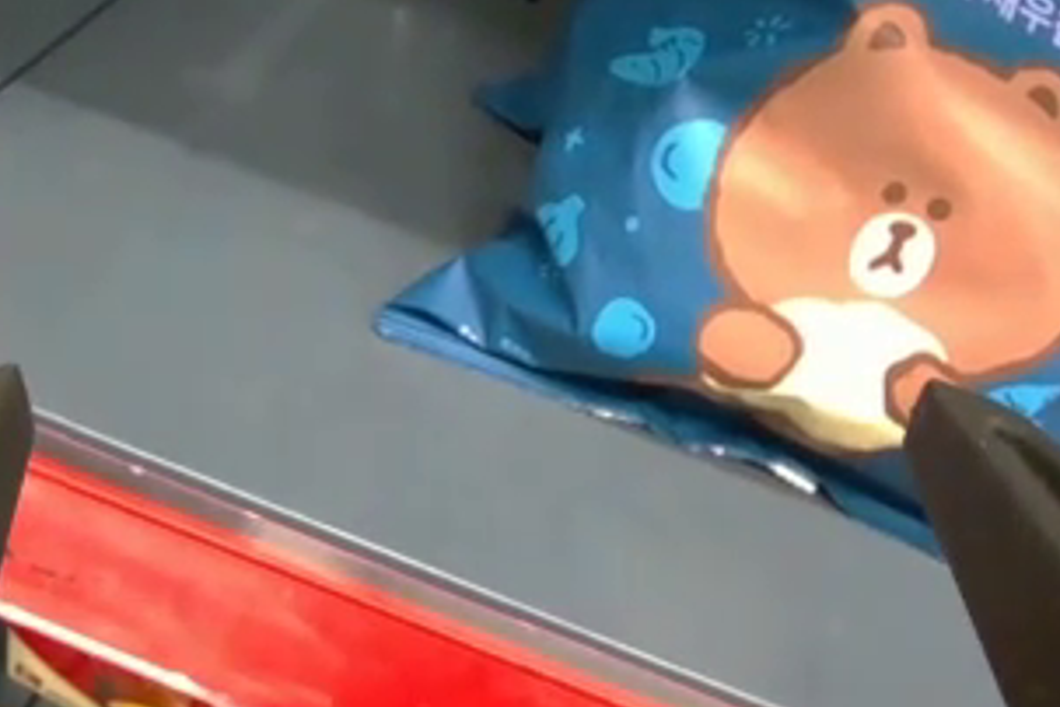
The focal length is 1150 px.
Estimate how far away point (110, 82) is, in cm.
37.4
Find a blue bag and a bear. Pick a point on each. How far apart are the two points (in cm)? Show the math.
Blue bag: pixel (904, 99), depth ≈ 26.1 cm
Bear: pixel (911, 204), depth ≈ 27.0 cm
Gap across the image ≈ 2.3 cm
Depth gap = 27.0 − 26.1 = 0.9 cm
Total distance = √(gap across the image² + depth gap²) = √(2.3² + 0.9²) = 2.5 cm
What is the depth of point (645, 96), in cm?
28.3
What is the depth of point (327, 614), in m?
0.257
